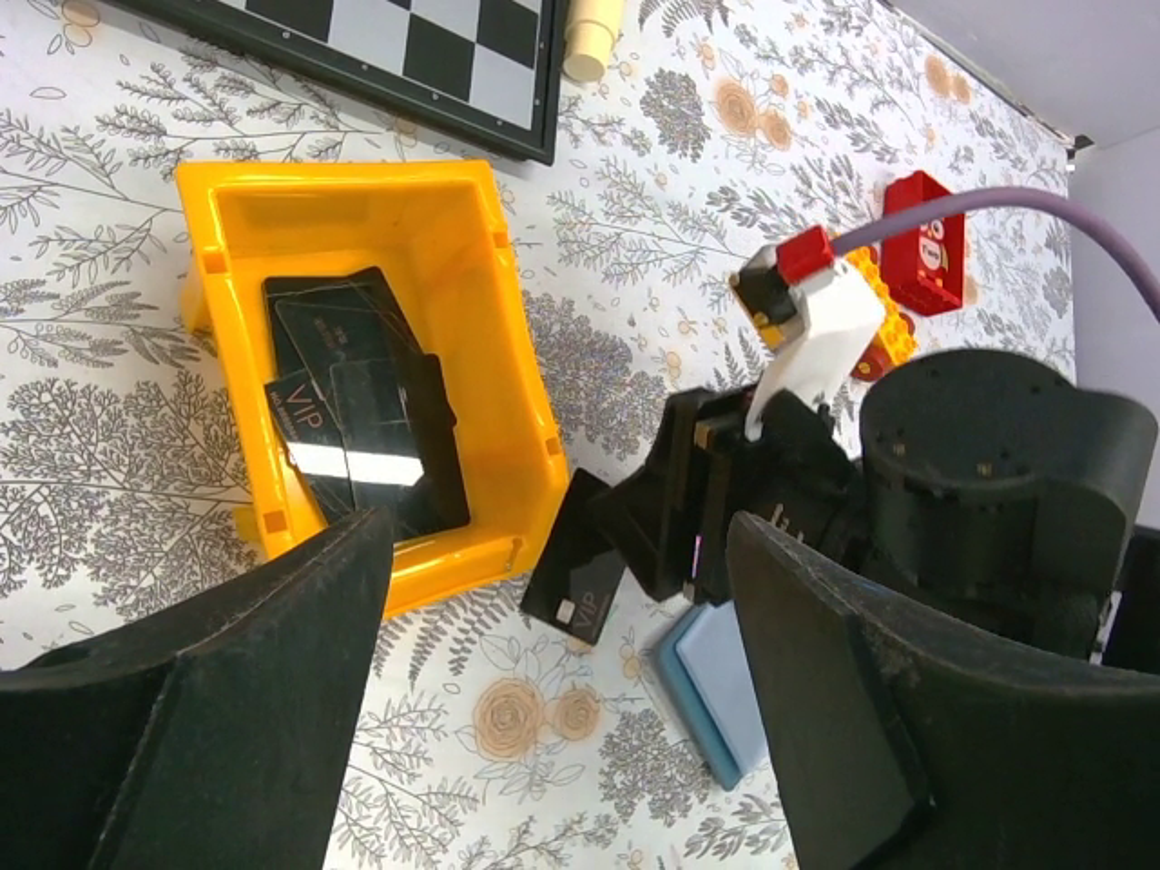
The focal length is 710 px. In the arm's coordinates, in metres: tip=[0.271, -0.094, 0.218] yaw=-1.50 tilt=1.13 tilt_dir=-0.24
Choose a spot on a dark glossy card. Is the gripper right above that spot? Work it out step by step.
Dark glossy card: at (312, 435)
Spot straight below the gripper: (313, 541)
Gap right in the picture ~ -0.006 m
Gap up in the picture ~ 0.047 m
Picture right, in the arm's axes = (cos(yaw), sin(yaw)) = (cos(-1.50), sin(-1.50)) = (0.071, -0.997)
Picture up, in the arm's axes = (-sin(yaw), cos(yaw)) = (0.997, 0.071)
Move = gap right * picture right + gap up * picture up = -0.006 * (0.071, -0.997) + 0.047 * (0.997, 0.071) = (0.046, 0.009) m
Target = tip + move = (0.271, -0.094) + (0.046, 0.009) = (0.317, -0.085) m
Distance to move = sqrt(0.046**2 + 0.009**2) = 0.047 m
Lined up (within 0.02 m)? 0.047 >= 0.02, so no
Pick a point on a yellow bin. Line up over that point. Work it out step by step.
Yellow bin: at (425, 222)
Spot straight below the gripper: (313, 541)
Gap right in the picture ~ 0.029 m
Gap up in the picture ~ 0.143 m
Picture right, in the arm's axes = (cos(yaw), sin(yaw)) = (cos(-1.50), sin(-1.50)) = (0.071, -0.997)
Picture up, in the arm's axes = (-sin(yaw), cos(yaw)) = (0.997, 0.071)
Move = gap right * picture right + gap up * picture up = 0.029 * (0.071, -0.997) + 0.143 * (0.997, 0.071) = (0.145, -0.019) m
Target = tip + move = (0.271, -0.094) + (0.145, -0.019) = (0.416, -0.113) m
Distance to move = sqrt(0.145**2 + (-0.019)**2) = 0.146 m
Lined up before moving (within 0.02 m)? 0.146 >= 0.02, so no
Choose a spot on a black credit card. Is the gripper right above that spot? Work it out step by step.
Black credit card: at (577, 571)
Spot straight below the gripper: (313, 541)
Gap right in the picture ~ 0.139 m
Gap up in the picture ~ -0.014 m
Picture right, in the arm's axes = (cos(yaw), sin(yaw)) = (cos(-1.50), sin(-1.50)) = (0.071, -0.997)
Picture up, in the arm's axes = (-sin(yaw), cos(yaw)) = (0.997, 0.071)
Move = gap right * picture right + gap up * picture up = 0.139 * (0.071, -0.997) + (-0.014) * (0.997, 0.071) = (-0.004, -0.140) m
Target = tip + move = (0.271, -0.094) + (-0.004, -0.140) = (0.267, -0.234) m
Distance to move = sqrt((-0.004)**2 + (-0.140)**2) = 0.140 m
Lined up (within 0.02 m)? 0.140 >= 0.02, so no
